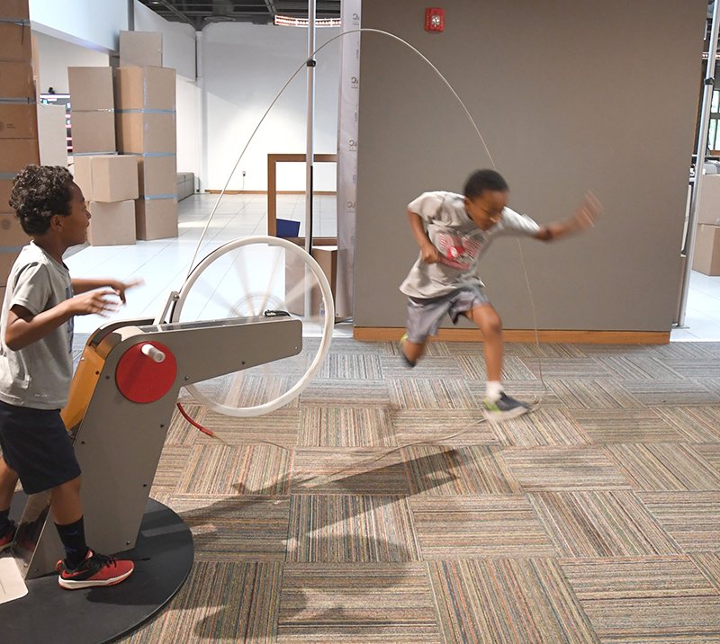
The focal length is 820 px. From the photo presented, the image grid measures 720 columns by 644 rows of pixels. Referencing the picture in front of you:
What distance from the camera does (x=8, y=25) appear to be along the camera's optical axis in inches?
181

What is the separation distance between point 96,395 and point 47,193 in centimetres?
55

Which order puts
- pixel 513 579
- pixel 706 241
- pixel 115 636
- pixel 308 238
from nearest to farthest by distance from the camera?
pixel 115 636 < pixel 513 579 < pixel 308 238 < pixel 706 241

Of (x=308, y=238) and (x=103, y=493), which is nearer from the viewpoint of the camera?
(x=103, y=493)

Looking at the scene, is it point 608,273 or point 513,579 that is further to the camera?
point 608,273

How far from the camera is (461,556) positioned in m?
2.61

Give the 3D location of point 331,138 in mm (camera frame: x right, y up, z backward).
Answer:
(-517, 3355, -14875)

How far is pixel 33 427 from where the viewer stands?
209 cm

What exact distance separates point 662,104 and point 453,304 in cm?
257

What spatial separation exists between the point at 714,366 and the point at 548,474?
2.05 m

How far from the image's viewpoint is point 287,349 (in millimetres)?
2650

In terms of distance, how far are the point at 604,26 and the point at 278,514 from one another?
3.61 m

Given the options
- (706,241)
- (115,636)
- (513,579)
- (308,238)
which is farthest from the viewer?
(706,241)

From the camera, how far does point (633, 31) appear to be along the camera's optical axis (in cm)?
488

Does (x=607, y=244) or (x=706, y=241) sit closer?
(x=607, y=244)

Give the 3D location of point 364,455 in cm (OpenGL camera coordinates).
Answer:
(2, -55, -339)

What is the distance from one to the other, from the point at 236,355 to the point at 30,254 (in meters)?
0.68

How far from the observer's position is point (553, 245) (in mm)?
5125

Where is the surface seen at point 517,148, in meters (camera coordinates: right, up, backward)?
(0.97, 1.06, -5.00)

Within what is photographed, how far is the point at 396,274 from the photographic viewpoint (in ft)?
16.7

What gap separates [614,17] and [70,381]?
13.3 feet

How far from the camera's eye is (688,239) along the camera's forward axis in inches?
214

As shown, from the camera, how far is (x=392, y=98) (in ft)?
16.1
